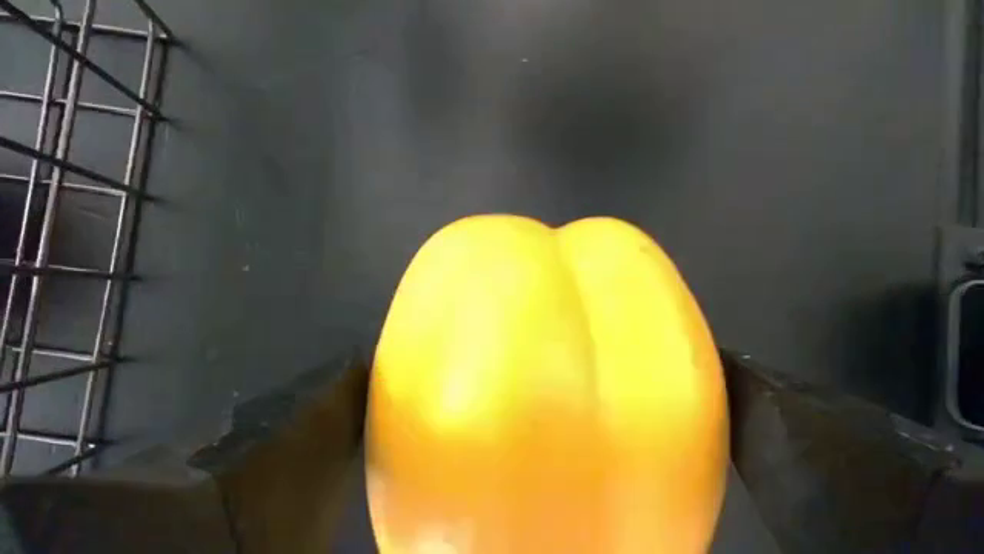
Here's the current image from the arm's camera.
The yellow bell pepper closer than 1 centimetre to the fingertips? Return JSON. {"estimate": false}
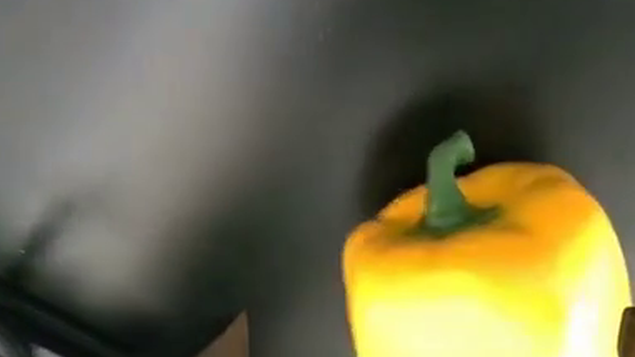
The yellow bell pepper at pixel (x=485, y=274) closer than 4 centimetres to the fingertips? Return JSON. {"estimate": true}
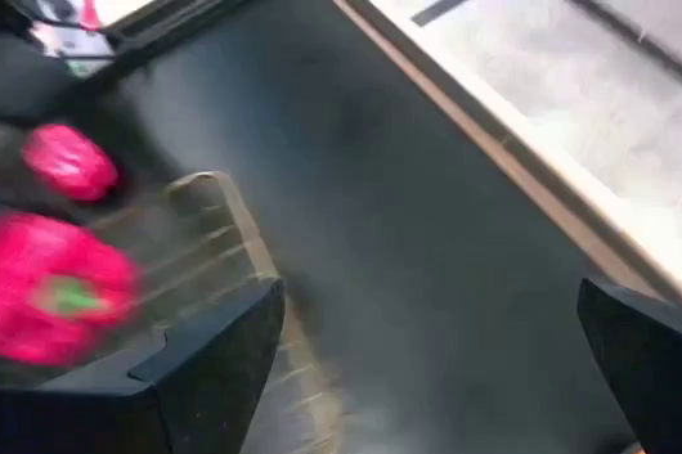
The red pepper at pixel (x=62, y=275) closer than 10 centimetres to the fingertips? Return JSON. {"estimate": false}
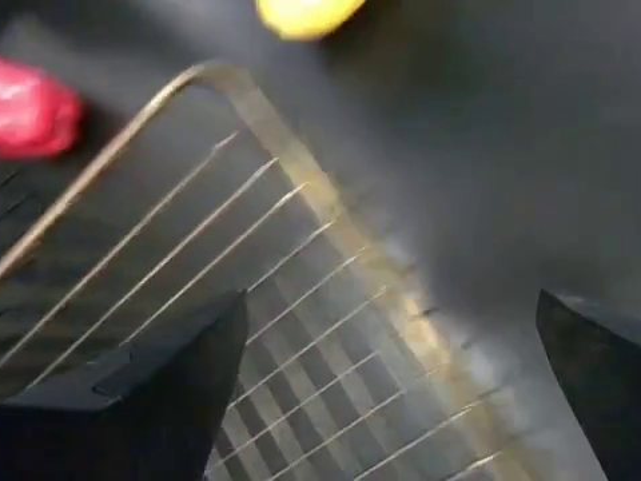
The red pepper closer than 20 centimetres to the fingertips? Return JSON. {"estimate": false}
